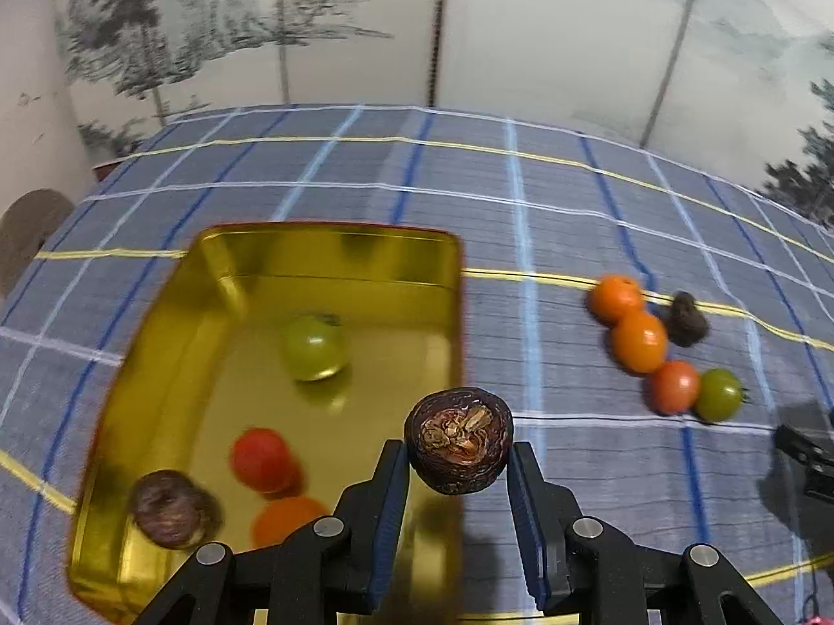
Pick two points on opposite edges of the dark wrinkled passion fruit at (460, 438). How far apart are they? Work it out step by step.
Physical size ≈ 3.3 cm
Edges: (445, 390), (477, 491)
Size in the image = sqrt((477 - 445)^2 + (491 - 390)^2) = 106 px
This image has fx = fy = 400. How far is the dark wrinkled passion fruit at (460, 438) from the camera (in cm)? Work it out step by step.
Depth = focal length * physical size / size in the image = 400 * 3.3 / 106 = 12.5 cm
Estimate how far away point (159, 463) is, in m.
0.169
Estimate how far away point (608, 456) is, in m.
0.204
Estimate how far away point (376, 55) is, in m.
0.702
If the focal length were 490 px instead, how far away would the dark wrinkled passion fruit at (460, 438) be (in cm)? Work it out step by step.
Depth = focal length * physical size / size in the image = 490 * 3.3 / 106 = 15.3 cm
